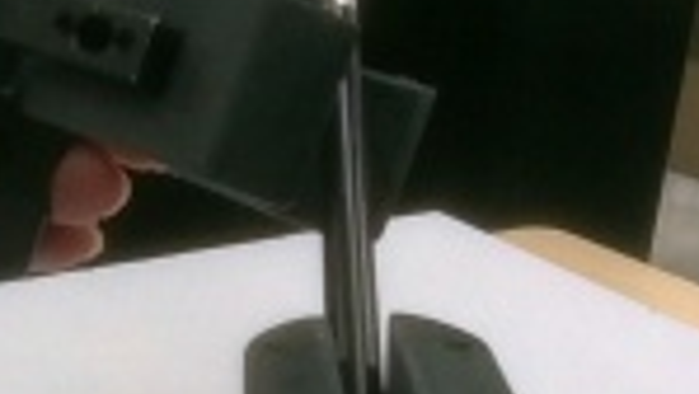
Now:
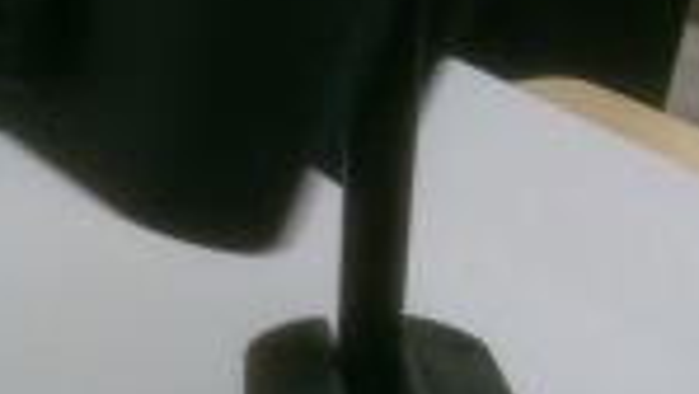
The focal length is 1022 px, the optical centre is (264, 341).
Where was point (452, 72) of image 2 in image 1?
[432, 223]
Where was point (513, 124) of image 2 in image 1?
[489, 270]
